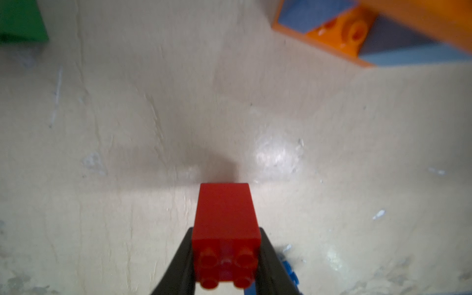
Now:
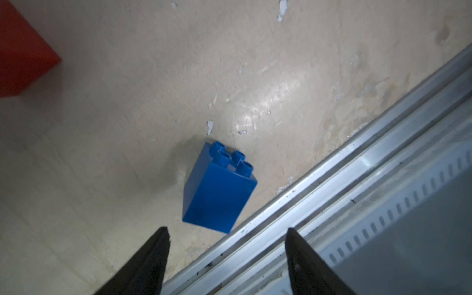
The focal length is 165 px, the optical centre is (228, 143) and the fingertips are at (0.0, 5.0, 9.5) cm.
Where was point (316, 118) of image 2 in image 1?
[354, 278]
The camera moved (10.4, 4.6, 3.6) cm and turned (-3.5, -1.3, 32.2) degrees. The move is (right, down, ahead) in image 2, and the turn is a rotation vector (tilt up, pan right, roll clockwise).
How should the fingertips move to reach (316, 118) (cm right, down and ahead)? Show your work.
Match in image 1: (354, 278)
Lens distortion: small
Without the rotation = (354, 278) rotated by (3.5, 1.3, -32.2) degrees = (405, 179)
Parallax in x = 405 - 316 = 89 px
Pixels from centre = 405 - 228 = 177 px
Depth = (focal length * move right - pixels from centre * move ahead) / parallax = (165 * 10.4 - 177 * 3.6) / 89 = (1716 - 637.2) / 89 = 1078.8 / 89 = 12.1 cm
Right of the camera = (x - centre x) * depth / focal length = (316 - 228) * 12.1 / 165 = 6.5 cm
Down from the camera = (y - centre y) * depth / focal length = (118 - 143) * 12.1 / 165 = -1.8 cm
From the fingertips = (right, down, depth) - fingertips = (6.5, -1.8, 12.1) - (0.0, 5.0, 9.5) = (6.5, -6.8, 2.6) cm
Between the fingers? no
